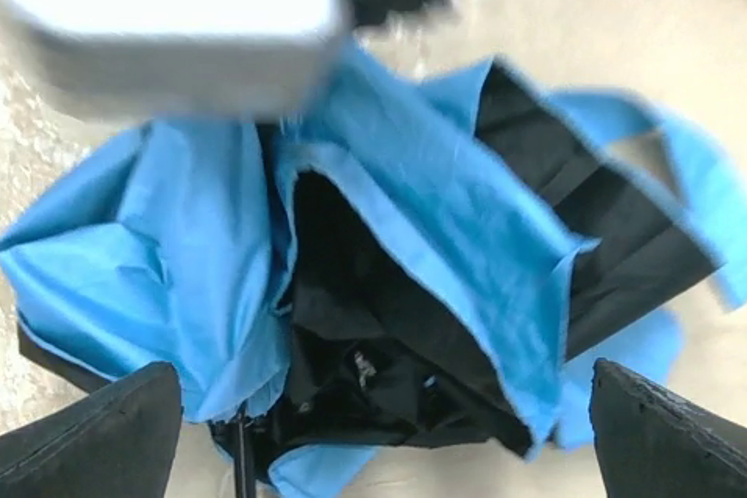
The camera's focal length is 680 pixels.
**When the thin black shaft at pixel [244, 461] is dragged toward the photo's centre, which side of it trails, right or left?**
left

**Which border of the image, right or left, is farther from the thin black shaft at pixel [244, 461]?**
right

